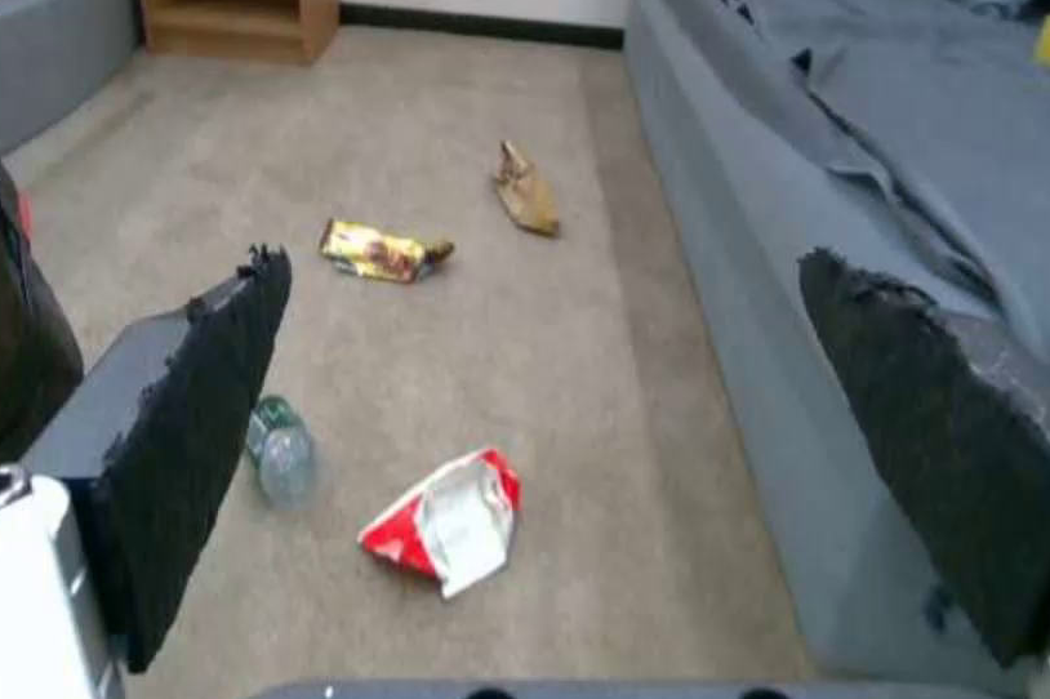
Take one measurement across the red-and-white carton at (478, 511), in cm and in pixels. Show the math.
True span ≈ 13.8 cm
Edges: (403, 565), (521, 481)
Span in the image = √((521 - 403)² + (565 - 481)²) = 145 px
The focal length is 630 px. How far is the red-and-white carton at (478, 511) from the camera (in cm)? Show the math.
Depth = focal length × true span / span in the image = 630 × 13.8 / 145 = 60.0 cm
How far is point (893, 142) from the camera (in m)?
0.539
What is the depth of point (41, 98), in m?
1.175
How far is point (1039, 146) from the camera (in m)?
0.565
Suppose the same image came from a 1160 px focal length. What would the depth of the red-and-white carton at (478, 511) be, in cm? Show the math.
Depth = focal length × true span / span in the image = 1160 × 13.8 / 145 = 110.4 cm
